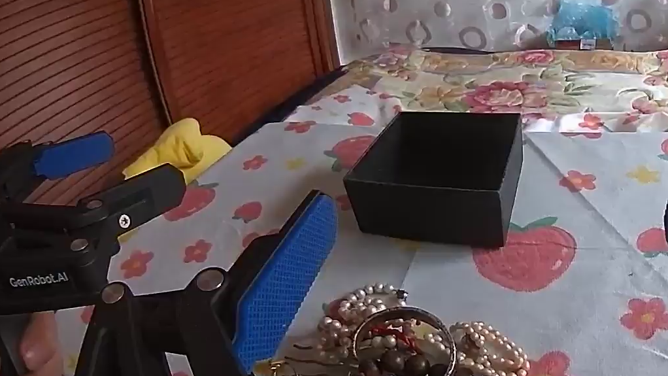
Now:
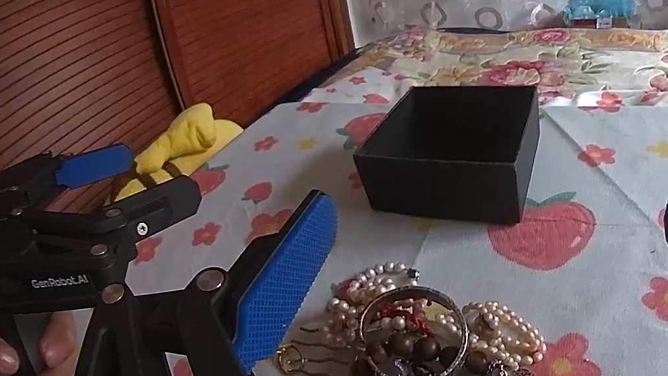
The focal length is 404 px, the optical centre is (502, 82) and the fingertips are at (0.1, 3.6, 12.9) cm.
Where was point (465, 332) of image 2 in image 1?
[453, 350]
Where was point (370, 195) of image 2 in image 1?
[358, 217]
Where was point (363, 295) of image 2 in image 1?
[354, 315]
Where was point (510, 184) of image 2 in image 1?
[495, 209]
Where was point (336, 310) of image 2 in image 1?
[329, 329]
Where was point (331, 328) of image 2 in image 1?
[324, 346]
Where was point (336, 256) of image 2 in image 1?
[328, 273]
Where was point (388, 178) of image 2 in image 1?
[376, 201]
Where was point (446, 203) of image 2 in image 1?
[432, 226]
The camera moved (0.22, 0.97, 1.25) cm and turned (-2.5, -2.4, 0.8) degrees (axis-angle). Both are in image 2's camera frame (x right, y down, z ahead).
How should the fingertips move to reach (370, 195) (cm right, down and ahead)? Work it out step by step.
Match in image 1: (358, 217)
Lens distortion: too large to triangulate
Depth by eye ~ 30.5 cm
Right of the camera ~ -10.7 cm
Down from the camera ~ 9.1 cm
From the fingertips = (right, down, depth) - fingertips = (-10.7, 9.1, 30.5) - (0.1, 3.6, 12.9) = (-10.8, 5.5, 17.6) cm
Is that point where the fingertips would close? no
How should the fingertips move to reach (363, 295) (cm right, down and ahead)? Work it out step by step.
Match in image 1: (354, 315)
Lens distortion: too large to triangulate
Depth by eye ~ 21.9 cm
Right of the camera ~ -8.8 cm
Down from the camera ~ 13.5 cm
From the fingertips = (right, down, depth) - fingertips = (-8.8, 13.5, 21.9) - (0.1, 3.6, 12.9) = (-8.9, 9.9, 9.0) cm
Is that point where the fingertips would close? no
